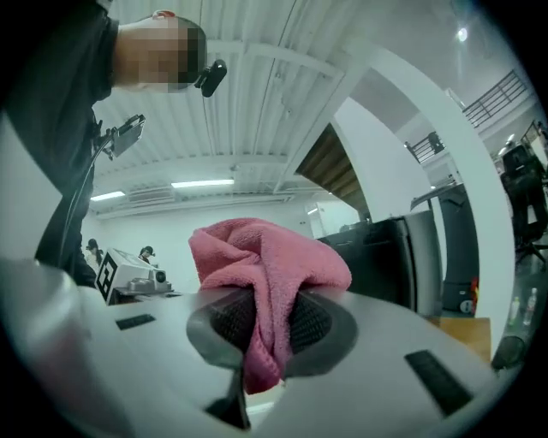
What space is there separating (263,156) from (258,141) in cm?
35.9

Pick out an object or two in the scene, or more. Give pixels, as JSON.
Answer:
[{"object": "pink cloth", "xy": [266, 256]}]

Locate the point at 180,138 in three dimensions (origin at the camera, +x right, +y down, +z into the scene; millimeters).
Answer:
(-1410, -1193, 1530)

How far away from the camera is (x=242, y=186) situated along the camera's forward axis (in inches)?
131.67

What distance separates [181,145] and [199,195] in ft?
6.273

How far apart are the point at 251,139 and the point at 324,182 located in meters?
1.844

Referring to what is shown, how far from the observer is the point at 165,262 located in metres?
2.681

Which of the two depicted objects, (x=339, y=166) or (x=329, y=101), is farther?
(x=339, y=166)

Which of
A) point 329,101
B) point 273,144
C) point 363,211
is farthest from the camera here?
point 363,211

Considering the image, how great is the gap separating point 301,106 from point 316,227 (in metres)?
3.382

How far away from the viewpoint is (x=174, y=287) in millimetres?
2570

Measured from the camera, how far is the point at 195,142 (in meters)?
1.710

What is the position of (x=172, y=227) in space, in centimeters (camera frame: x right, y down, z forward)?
(-271.6, 28.7, 296.9)

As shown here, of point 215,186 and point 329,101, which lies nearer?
point 329,101

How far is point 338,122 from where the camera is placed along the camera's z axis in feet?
4.425

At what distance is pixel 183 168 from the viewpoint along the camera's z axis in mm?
1976

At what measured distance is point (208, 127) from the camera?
152.8 centimetres

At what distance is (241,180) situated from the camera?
302.8 cm
